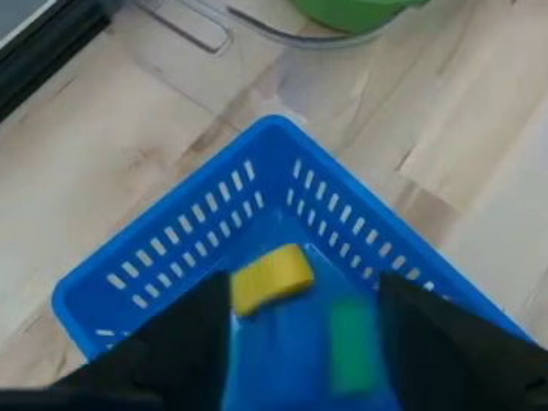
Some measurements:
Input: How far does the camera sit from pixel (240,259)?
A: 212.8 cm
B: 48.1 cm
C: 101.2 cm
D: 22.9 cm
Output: D
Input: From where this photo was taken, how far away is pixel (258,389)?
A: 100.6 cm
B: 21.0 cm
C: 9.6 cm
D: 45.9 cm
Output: B
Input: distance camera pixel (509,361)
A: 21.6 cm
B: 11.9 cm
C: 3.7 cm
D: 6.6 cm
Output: D
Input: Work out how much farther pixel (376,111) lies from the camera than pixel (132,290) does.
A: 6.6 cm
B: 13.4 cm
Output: A
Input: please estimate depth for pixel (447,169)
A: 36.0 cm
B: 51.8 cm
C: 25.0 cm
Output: C
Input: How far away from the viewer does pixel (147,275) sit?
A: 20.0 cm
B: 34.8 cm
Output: A
